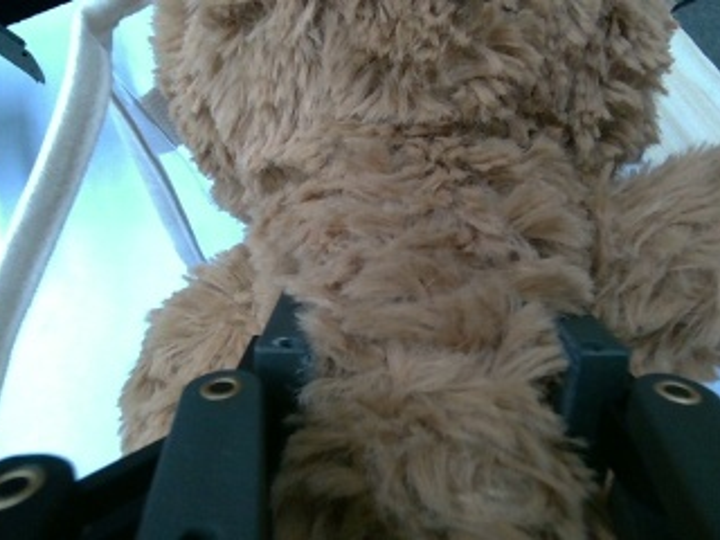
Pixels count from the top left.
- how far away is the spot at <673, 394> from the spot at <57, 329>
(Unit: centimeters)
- Approximately 36.1 centimetres.
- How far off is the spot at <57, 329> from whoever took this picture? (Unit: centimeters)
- Roughly 33.0 centimetres from the viewpoint.
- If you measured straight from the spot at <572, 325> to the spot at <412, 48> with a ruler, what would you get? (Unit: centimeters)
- I get 5.3 centimetres.
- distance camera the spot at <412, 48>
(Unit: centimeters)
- Roughly 8.3 centimetres from the viewpoint.
